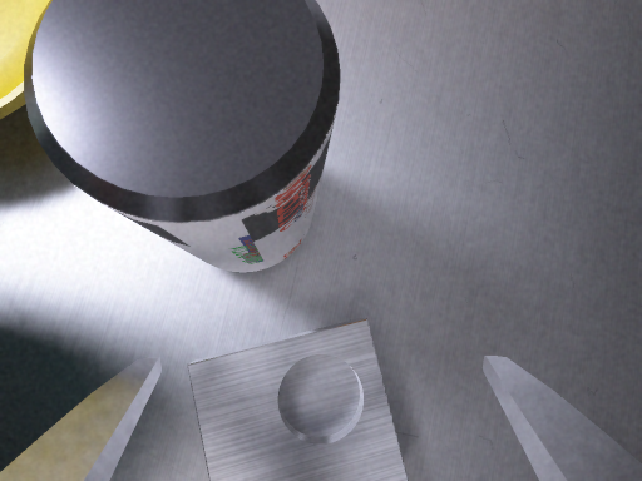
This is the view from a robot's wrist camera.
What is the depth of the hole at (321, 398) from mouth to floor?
10 millimeters
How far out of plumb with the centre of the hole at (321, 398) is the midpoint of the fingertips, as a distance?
21 millimeters
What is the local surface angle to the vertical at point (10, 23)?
90°
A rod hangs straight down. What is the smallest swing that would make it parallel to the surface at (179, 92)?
90°
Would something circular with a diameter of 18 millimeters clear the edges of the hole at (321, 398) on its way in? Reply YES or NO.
YES
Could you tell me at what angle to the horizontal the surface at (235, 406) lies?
0°
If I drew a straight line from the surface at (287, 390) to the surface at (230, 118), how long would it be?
134 millimeters
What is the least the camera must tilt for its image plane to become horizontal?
10°
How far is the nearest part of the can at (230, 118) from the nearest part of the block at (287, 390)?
32 millimeters
